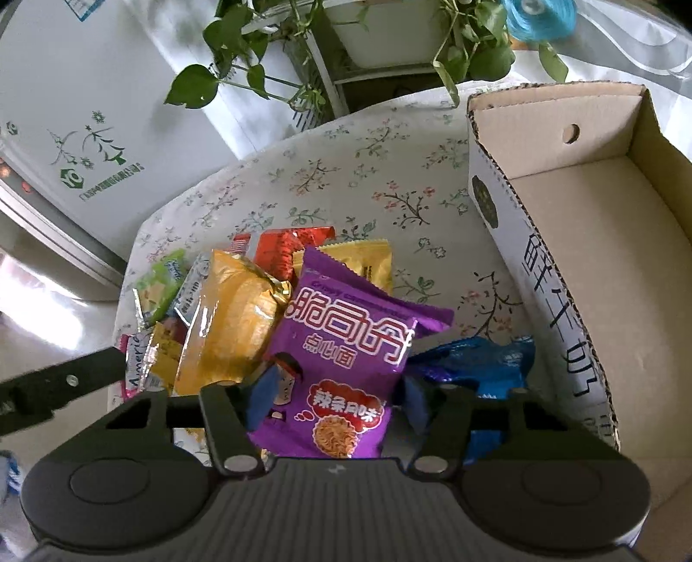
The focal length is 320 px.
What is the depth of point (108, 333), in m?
0.743
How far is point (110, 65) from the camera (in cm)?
21.3
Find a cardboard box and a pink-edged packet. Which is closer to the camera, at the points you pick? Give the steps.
Cardboard box: at (580, 190), depth ≈ 18.8 cm
Pink-edged packet: at (349, 334), depth ≈ 12.7 cm
Compare the depths: 12.7 < 18.8
Answer: pink-edged packet
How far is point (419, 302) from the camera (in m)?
0.206
